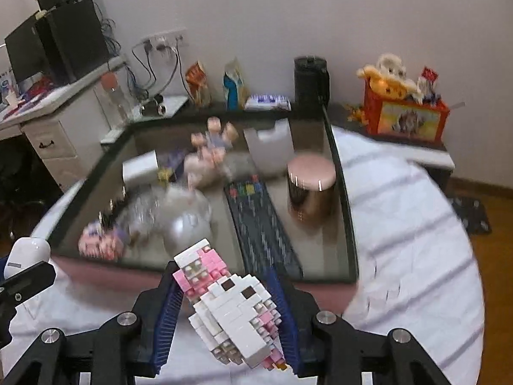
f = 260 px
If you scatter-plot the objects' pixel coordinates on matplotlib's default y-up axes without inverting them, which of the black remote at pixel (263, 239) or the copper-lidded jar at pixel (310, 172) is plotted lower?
the copper-lidded jar
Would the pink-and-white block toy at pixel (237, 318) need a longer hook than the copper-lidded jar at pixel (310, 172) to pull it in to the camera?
no
